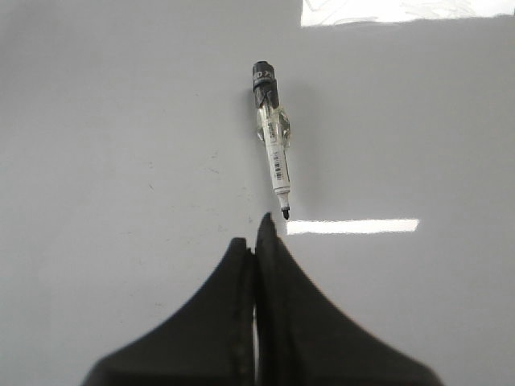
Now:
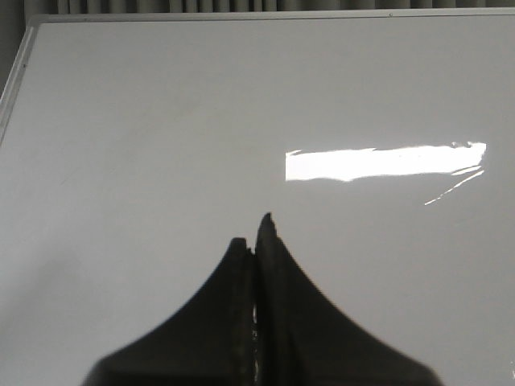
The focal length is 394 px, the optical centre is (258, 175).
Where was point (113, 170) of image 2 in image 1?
out of view
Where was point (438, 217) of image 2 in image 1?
out of view
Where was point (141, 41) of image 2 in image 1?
out of view
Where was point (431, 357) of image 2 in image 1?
[476, 113]
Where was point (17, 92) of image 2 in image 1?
out of view
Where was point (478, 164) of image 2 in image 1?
out of view
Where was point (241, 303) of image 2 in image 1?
on the gripper
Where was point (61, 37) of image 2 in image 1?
out of view
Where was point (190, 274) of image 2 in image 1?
[191, 23]
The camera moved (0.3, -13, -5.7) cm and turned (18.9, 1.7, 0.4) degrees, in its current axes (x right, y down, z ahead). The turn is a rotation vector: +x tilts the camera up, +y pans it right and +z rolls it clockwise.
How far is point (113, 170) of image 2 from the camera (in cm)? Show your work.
Same point in image 1: out of view, so can't triangulate
Depth ≈ 51.9 cm
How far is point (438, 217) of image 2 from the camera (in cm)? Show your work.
Same point in image 1: out of view, so can't triangulate
Depth ≈ 49.3 cm
